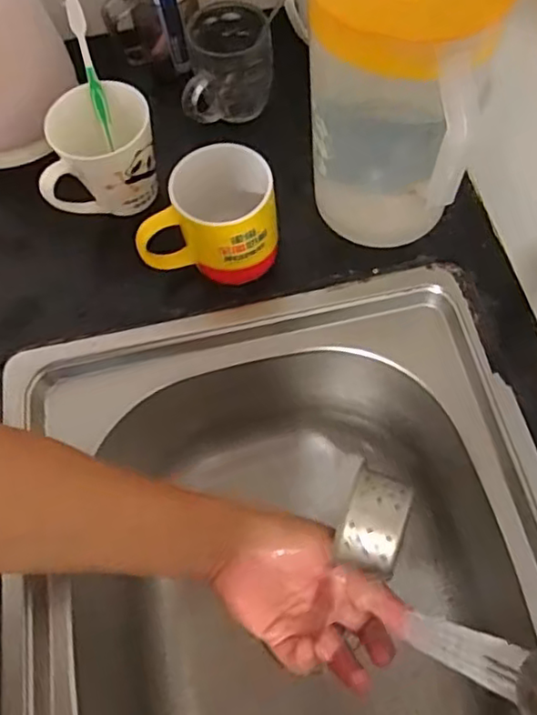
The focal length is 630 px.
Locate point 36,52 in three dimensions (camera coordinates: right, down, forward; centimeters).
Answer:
(-20.0, -26.4, 52.6)

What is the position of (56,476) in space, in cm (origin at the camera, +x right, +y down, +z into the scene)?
(-12.3, 6.7, 38.5)

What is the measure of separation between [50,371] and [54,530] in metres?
0.177

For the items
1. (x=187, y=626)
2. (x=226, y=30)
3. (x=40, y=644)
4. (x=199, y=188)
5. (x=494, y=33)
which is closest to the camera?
(x=494, y=33)

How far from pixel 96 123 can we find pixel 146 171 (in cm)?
6.3

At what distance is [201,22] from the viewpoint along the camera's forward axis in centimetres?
57.5

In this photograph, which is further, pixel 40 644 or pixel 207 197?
pixel 207 197

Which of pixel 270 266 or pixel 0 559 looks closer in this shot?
pixel 0 559

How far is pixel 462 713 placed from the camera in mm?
566

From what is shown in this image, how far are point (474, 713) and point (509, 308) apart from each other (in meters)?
0.341

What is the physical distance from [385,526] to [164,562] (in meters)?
0.142

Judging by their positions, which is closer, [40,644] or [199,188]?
[40,644]

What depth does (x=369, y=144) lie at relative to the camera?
0.529 m

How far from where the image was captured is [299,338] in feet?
1.759

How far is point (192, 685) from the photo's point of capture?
61.5 cm

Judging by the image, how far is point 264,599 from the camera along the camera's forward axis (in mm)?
444

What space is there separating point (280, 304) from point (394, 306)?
0.321ft

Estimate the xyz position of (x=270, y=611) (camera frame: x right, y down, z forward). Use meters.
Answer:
(0.002, 0.168, 0.448)

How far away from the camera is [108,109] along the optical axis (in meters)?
0.516

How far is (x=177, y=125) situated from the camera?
68.1 cm

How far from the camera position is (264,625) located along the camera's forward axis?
0.447 m

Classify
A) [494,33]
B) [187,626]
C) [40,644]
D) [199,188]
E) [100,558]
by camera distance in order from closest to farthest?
1. [494,33]
2. [100,558]
3. [40,644]
4. [199,188]
5. [187,626]

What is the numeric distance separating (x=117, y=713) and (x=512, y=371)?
0.422m
